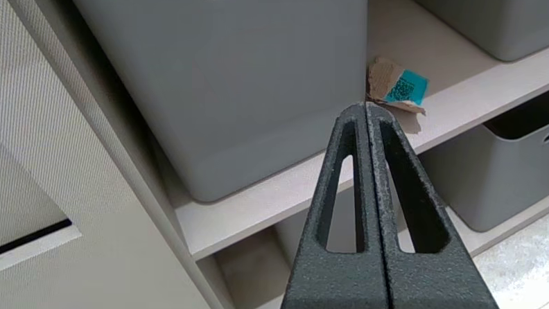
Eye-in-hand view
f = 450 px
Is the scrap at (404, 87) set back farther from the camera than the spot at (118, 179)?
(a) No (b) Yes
(b)
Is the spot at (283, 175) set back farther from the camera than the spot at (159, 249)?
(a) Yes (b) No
(a)
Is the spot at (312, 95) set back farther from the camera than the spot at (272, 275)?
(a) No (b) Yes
(a)
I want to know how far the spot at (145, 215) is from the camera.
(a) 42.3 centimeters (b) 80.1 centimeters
(a)
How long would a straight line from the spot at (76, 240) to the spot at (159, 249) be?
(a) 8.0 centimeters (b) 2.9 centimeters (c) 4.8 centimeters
(a)
